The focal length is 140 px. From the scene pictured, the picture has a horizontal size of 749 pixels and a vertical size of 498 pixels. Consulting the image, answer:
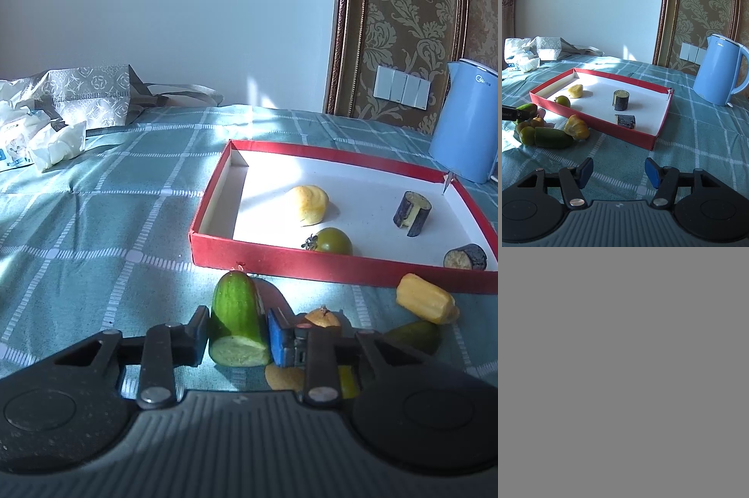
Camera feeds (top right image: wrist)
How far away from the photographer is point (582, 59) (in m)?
0.613

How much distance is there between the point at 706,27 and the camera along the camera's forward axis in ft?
1.632

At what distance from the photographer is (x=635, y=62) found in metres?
0.647

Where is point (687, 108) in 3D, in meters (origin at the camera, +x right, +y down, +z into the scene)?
(0.173, -0.043, 0.366)

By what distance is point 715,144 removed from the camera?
0.874 ft

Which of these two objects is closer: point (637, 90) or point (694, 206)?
point (694, 206)

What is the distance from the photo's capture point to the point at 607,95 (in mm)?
356

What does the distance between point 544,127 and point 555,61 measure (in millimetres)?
522

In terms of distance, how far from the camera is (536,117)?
23.7 cm

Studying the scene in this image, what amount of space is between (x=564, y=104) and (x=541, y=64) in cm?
46.7

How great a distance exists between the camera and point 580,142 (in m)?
0.235

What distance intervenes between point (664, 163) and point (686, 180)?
0.473ft

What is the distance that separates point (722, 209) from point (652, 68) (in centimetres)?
62.5

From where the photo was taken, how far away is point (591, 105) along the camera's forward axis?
31.9 cm

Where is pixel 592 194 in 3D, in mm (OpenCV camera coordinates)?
(-43, 94, 168)

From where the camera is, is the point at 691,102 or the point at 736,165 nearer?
the point at 736,165

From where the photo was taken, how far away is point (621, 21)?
0.661m

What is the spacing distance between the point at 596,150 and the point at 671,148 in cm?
13.2

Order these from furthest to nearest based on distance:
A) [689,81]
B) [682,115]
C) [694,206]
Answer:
[689,81] > [682,115] > [694,206]

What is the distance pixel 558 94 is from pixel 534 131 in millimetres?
169

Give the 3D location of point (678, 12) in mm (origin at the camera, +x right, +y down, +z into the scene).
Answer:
(261, -537, 497)

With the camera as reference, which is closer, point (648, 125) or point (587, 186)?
point (587, 186)

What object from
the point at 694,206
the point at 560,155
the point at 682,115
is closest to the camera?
the point at 694,206
